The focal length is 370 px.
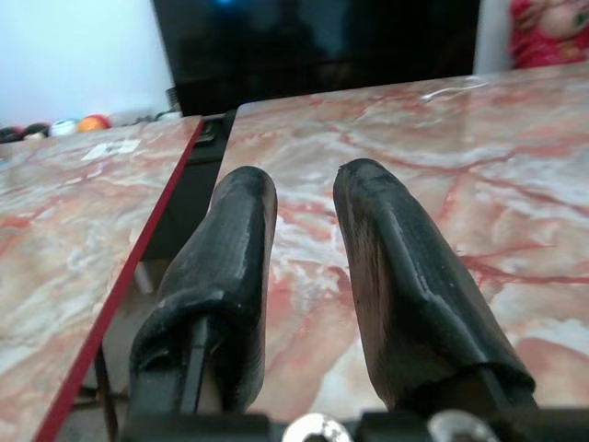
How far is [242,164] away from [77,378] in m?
0.344

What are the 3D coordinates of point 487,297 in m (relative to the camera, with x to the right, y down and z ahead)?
(0.133, 0.057, 0.255)

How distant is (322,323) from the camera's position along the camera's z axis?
0.833 feet

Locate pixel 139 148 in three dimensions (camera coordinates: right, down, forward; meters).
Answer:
(-0.299, -0.128, 0.725)

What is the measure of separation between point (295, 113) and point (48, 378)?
0.628 meters

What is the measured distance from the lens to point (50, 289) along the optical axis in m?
0.340

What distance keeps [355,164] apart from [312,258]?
0.223m

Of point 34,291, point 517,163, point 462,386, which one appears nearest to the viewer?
point 462,386

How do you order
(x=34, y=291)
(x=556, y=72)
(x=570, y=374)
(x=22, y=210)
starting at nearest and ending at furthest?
(x=570, y=374) < (x=34, y=291) < (x=22, y=210) < (x=556, y=72)

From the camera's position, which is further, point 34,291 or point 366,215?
point 34,291

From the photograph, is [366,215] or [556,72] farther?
[556,72]

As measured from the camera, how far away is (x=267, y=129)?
0.686 metres

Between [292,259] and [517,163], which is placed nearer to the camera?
[292,259]

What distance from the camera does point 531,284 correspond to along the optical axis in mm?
262

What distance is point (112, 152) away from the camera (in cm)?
72.1

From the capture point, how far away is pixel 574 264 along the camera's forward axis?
10.80 inches

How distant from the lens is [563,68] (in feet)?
2.750

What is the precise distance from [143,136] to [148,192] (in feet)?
1.110

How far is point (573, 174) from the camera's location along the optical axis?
0.395 metres

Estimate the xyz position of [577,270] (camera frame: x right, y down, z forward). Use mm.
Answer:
(206, 40, 269)

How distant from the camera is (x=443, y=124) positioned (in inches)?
23.25

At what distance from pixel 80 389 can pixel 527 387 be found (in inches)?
12.28

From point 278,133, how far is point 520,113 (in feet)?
1.291
